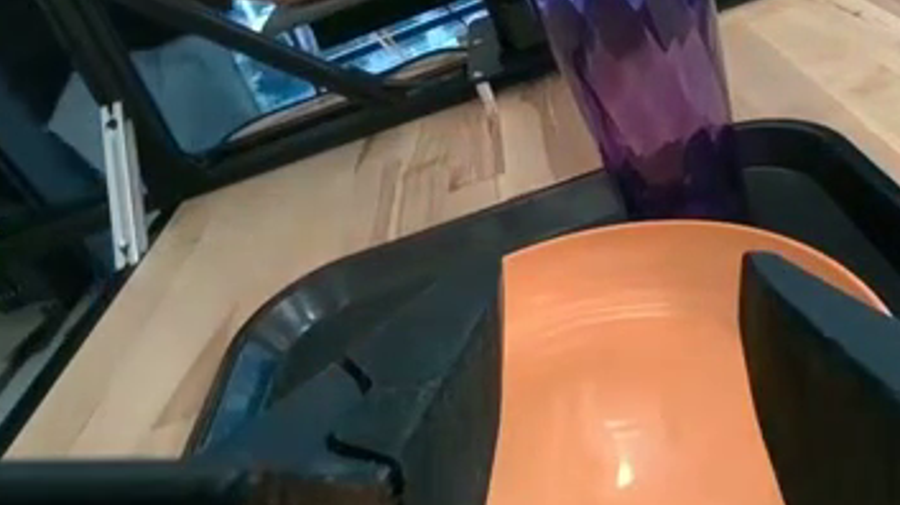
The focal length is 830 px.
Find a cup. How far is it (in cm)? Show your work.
Pixel: (633, 54)
Endpoints: (571, 85), (722, 60)
Span in the image = sqrt((722 - 571)^2 + (85 - 60)^2) = 153 px
Real span ≈ 7.3 cm
Distance = focal length * real span / span in the image = 830 * 7.3 / 153 = 39.6 cm
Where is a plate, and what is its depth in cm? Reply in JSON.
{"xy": [613, 434], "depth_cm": 33.0}
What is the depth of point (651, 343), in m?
0.365
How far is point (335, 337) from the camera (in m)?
0.470
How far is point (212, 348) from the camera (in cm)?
51.3
